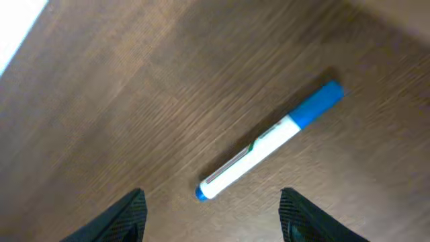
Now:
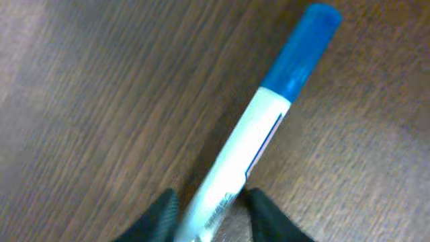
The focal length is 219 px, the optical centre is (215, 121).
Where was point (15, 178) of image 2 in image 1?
[134, 112]
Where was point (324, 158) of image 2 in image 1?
[304, 157]
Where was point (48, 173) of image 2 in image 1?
[153, 116]
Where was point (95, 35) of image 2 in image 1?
[200, 47]
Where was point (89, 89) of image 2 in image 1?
[188, 77]
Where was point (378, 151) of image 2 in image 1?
[335, 164]
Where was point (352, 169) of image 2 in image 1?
[317, 168]
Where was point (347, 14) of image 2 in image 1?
[347, 84]
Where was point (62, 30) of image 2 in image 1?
[182, 38]
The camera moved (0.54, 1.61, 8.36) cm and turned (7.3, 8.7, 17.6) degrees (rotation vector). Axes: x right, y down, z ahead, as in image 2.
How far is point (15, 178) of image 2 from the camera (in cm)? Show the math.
Same point in image 1: (134, 112)
Lens distortion: small
With the camera's turn undone = (134, 112) rotated by (-7.3, -8.7, -17.6) degrees = (99, 172)
Parallax in x = 99 - 15 = 84 px
Pixels from centre = 99 - 215 = -116 px
Depth = (focal length × move right - pixels from centre × move ahead) / parallax = (219 × 0.54 - (-116) × 8.36) / 84 = (118.26 - (-969.76)) / 84 = 1088.02 / 84 = 13.0 cm
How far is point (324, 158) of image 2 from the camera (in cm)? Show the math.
Same point in image 1: (304, 157)
Lens distortion: small
With the camera's turn undone = (304, 157) rotated by (-7.3, -8.7, -17.6) degrees = (280, 160)
Parallax in x = 280 - 324 = -44 px
Pixels from centre = 280 - 215 = 65 px
Depth = (focal length × move right - pixels from centre × move ahead) / parallax = (219 × 0.54 - 65 × 8.36) / (-44) = (118.26 - 543.4) / (-44) = -425.14 / (-44) = 9.7 cm
